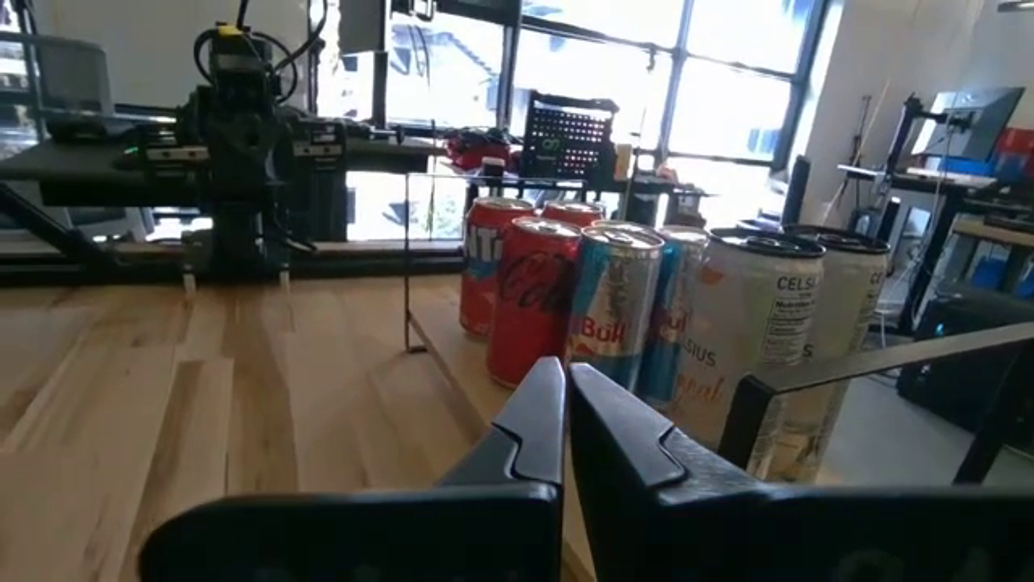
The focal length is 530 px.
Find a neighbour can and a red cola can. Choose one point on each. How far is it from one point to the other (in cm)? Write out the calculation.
Neighbour can: pixel (857, 253), depth ≈ 27.1 cm
Red cola can: pixel (493, 212), depth ≈ 44.7 cm
Offset across the image ≈ 20.6 cm
Depth offset = 44.7 − 27.1 = 17.6 cm
Straight-line distance = √(offset across the image² + depth offset²) = √(20.6² + 17.6²) = 27.1 cm
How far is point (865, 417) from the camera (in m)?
2.332
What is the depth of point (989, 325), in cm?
230.0
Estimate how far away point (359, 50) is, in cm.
118.4
